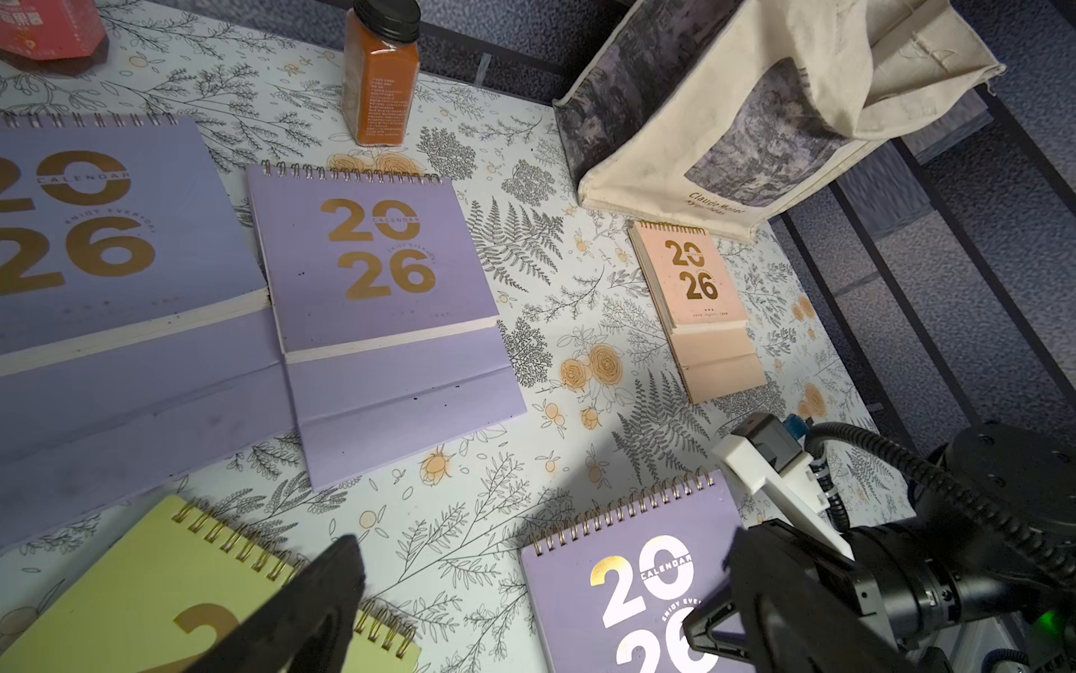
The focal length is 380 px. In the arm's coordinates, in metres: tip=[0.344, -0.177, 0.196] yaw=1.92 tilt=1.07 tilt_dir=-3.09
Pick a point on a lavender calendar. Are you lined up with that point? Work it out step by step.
Lavender calendar: pixel (622, 573)
Spot straight below the gripper: (408, 560)
Error right in the picture ~ 0.130 m
Error up in the picture ~ -0.007 m
Picture right, in the arm's axes = (cos(yaw), sin(yaw)) = (cos(1.92), sin(1.92)) = (-0.342, 0.940)
Picture up, in the arm's axes = (-sin(yaw), cos(yaw)) = (-0.940, -0.342)
Move = error right * picture right + error up * picture up = 0.130 * (-0.342, 0.940) + (-0.007) * (-0.940, -0.342) = (-0.038, 0.125) m
Target = tip + move = (0.344, -0.177) + (-0.038, 0.125) = (0.306, -0.052) m
Distance to move = sqrt((-0.038)**2 + 0.125**2) = 0.131 m
Lined up (within 0.02 m)? 0.131 >= 0.02, so no
